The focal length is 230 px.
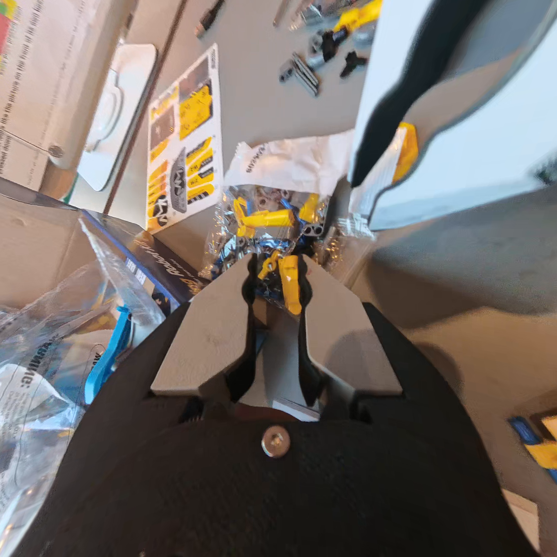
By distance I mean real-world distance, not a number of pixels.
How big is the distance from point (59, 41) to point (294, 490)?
421mm

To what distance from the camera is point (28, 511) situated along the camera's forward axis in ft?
0.272

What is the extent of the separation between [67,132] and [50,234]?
0.117 m

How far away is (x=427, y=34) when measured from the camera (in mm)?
61

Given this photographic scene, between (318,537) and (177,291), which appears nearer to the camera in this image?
(318,537)

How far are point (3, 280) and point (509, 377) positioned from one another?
16.22 inches

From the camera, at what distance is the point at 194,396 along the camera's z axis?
63mm

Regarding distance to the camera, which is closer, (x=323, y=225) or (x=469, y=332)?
(x=469, y=332)

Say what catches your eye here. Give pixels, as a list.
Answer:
- dark blue kit box (168,265)

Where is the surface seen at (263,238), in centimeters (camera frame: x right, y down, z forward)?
(-1.1, -2.9, 16.7)

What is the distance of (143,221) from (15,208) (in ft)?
0.354

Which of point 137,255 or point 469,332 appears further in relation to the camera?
point 137,255

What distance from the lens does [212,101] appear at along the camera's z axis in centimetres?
24.6

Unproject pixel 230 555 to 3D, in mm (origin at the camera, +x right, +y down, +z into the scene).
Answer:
(-8, 44, 37)

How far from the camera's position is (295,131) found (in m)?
0.184

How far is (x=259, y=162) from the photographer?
0.531 ft

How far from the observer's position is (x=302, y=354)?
73mm

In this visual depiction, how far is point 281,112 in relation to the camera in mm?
194
